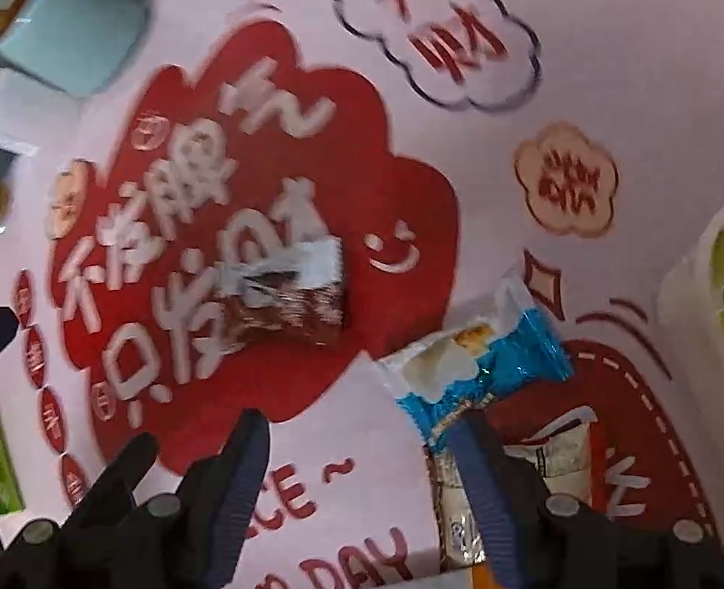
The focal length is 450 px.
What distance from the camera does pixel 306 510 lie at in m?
0.225

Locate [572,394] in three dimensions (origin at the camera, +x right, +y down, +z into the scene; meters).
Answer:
(0.095, 0.045, 0.181)

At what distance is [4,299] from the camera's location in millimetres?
389

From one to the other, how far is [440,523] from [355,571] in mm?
66

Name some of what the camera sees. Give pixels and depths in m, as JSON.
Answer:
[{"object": "white bin", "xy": [689, 267], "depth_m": 0.157}]

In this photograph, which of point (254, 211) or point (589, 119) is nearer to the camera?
point (589, 119)

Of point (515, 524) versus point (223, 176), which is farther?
point (223, 176)

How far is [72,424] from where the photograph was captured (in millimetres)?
314

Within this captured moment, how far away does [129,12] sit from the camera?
12.10 inches

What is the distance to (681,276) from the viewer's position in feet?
0.533

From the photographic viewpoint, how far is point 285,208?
0.247 m

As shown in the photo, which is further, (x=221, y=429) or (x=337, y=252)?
(x=221, y=429)

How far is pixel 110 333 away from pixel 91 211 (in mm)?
110

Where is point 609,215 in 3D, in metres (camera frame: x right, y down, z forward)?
(0.114, -0.037, 0.181)

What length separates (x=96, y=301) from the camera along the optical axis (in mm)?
309

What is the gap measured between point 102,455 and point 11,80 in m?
0.342

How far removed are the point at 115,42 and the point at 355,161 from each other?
0.906ft

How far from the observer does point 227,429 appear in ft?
0.817
